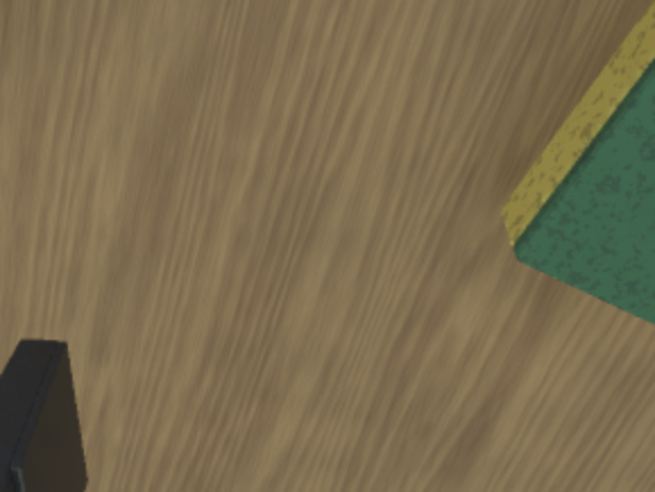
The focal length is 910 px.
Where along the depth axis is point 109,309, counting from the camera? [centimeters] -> It's about 32.5 centimeters away.
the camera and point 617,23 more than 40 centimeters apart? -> No.
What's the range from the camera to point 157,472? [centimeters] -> I'd estimate 36.9 centimeters.
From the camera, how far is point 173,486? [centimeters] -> It's about 37.3 centimeters away.
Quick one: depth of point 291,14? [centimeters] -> About 26.6 centimeters.
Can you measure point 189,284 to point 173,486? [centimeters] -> About 10.1 centimeters.
